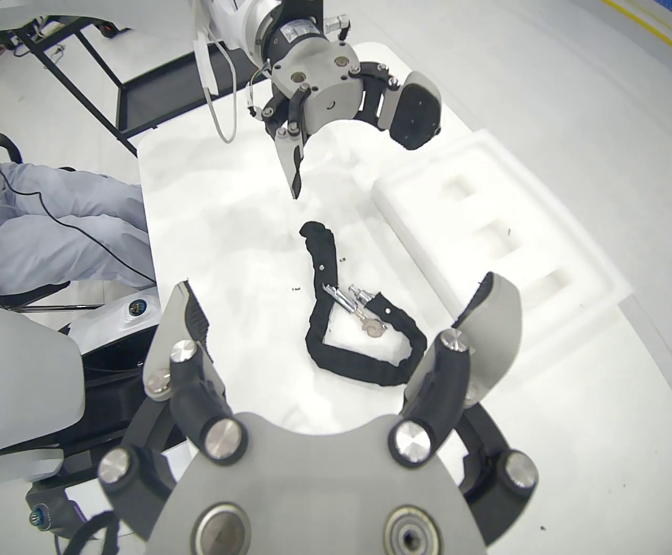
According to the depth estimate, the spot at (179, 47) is 68.5 in from the camera.
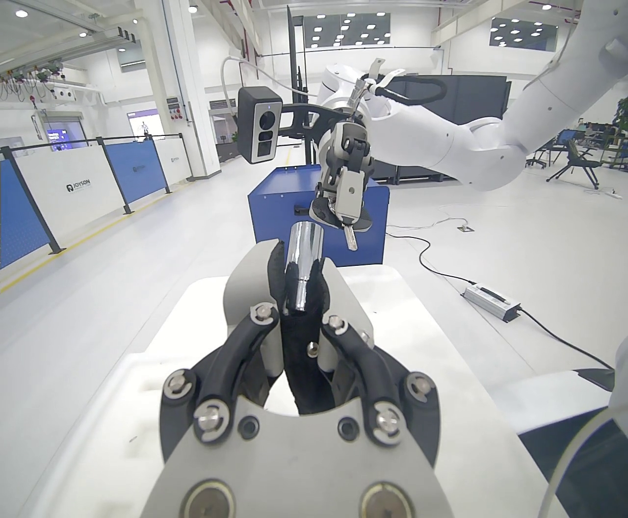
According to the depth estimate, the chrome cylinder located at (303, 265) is 4.6 in from the camera.
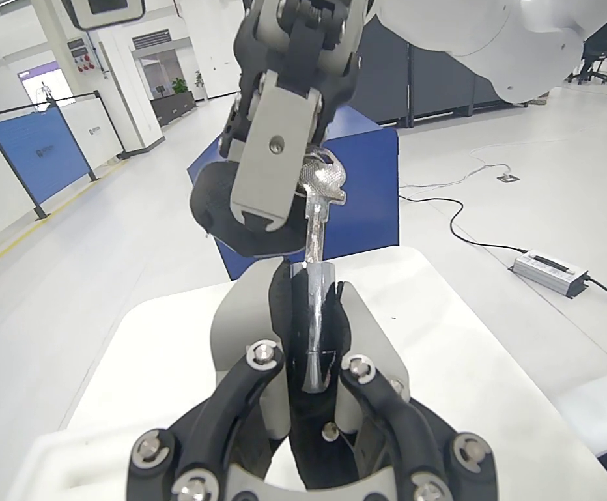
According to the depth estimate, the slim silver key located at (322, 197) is 5.0 in from the camera.
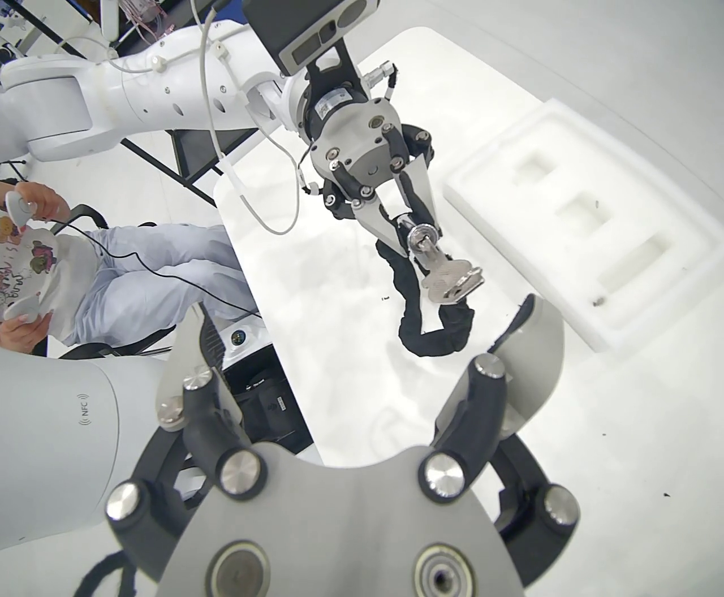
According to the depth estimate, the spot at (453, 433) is 2.7 in from the camera.
